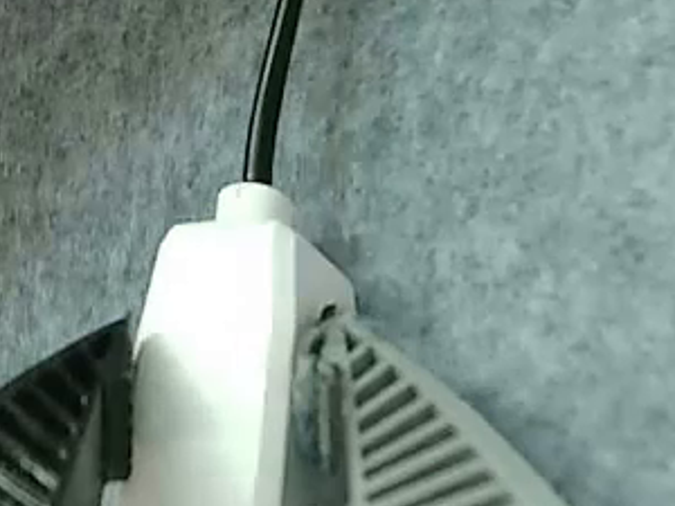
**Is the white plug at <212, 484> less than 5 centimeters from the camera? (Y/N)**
N

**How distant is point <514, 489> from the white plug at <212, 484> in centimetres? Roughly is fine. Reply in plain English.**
About 4 centimeters, straight-line.

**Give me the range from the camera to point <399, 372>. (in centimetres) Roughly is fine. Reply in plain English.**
12 centimeters from the camera.

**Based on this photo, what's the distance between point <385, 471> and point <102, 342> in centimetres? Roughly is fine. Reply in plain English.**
Estimated: 4 centimeters.

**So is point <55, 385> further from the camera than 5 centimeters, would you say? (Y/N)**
Y

